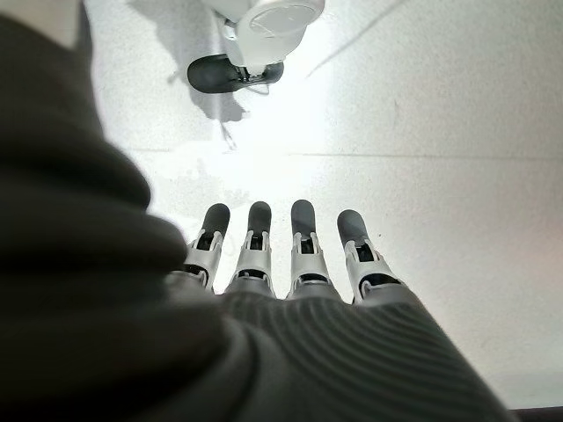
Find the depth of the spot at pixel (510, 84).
51.4 cm

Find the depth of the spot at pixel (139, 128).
52.7 cm

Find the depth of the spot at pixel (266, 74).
48.0 cm

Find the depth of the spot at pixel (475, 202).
58.7 cm

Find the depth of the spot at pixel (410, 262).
63.2 cm

